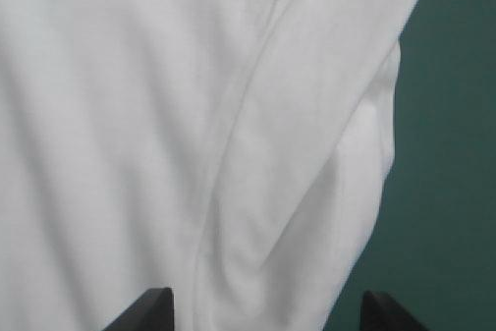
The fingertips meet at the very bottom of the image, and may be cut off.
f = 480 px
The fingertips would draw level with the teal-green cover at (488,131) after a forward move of 11.3 centimeters.
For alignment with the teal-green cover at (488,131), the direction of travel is right.
